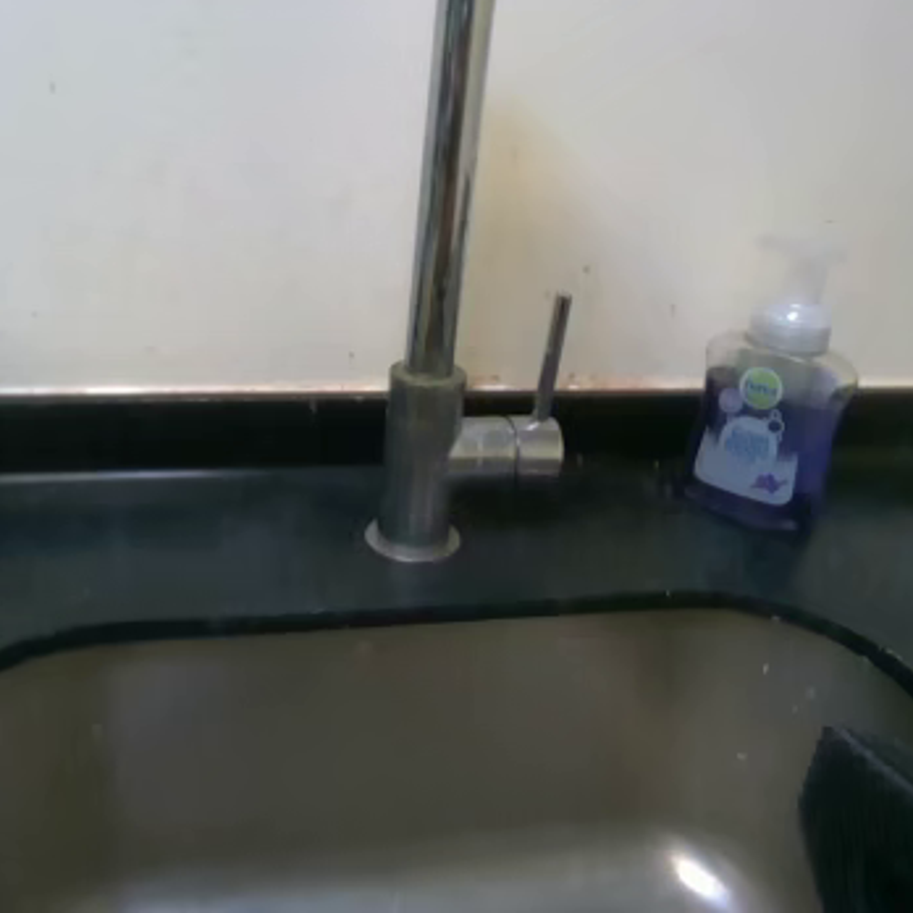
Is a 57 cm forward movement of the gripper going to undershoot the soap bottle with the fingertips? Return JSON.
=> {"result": false}
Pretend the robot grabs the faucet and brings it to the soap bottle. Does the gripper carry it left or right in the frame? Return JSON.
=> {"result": "right"}
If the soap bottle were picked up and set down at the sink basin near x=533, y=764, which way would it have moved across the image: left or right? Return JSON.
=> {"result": "left"}
